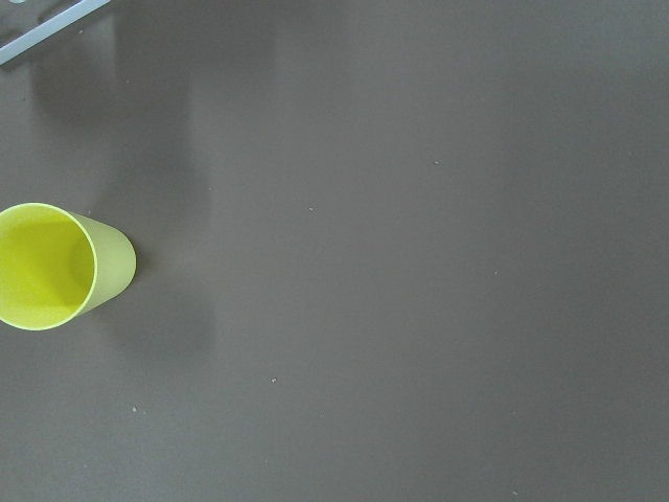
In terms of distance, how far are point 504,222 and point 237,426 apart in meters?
0.256

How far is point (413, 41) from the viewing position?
366 mm

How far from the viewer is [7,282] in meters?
0.306

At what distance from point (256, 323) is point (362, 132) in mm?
166

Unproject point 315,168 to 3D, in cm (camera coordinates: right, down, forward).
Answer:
(-1.5, -6.4, 36.9)

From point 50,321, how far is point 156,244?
95 mm

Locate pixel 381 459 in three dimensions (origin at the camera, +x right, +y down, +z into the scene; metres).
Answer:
(0.035, 0.158, 0.372)

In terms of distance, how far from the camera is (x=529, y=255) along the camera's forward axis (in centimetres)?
36.9

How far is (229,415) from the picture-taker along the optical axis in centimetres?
37.3

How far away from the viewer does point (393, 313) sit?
37.0 cm

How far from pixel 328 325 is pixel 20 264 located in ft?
0.701

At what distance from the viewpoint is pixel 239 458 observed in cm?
37.3

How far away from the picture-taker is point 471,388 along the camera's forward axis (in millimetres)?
371

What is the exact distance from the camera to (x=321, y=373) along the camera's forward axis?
372 mm
